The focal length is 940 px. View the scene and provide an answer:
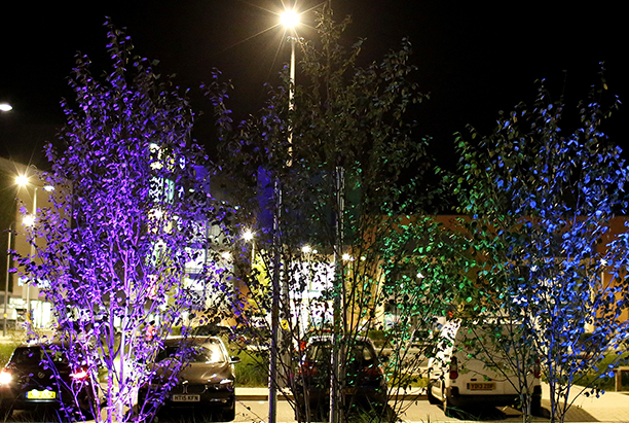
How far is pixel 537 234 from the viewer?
11105mm

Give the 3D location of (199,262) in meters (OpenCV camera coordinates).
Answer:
(-1.27, 0.57, 10.46)

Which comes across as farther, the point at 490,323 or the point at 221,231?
the point at 490,323

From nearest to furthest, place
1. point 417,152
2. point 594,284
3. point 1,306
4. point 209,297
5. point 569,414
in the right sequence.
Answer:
point 417,152 → point 209,297 → point 594,284 → point 569,414 → point 1,306

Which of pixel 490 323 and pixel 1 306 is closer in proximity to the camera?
pixel 490 323

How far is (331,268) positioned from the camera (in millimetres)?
7755

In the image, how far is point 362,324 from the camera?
7.86 metres

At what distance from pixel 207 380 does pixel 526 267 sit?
267 inches

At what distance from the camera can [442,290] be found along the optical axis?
8.20 m

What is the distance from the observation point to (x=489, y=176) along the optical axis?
1169cm

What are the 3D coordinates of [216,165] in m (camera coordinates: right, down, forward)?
(-0.88, -0.42, 8.46)

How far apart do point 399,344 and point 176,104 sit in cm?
439

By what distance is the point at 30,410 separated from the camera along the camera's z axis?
16217 mm

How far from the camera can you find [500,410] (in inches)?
743

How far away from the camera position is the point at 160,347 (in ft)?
34.8

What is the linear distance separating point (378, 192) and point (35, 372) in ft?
32.3

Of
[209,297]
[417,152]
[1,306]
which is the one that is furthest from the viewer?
[1,306]

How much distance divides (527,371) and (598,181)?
2.46 m

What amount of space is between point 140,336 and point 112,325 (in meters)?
0.38

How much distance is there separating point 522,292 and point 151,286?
429 cm

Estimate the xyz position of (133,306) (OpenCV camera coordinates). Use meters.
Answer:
(-1.97, 1.02, 10.19)

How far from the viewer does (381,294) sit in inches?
310
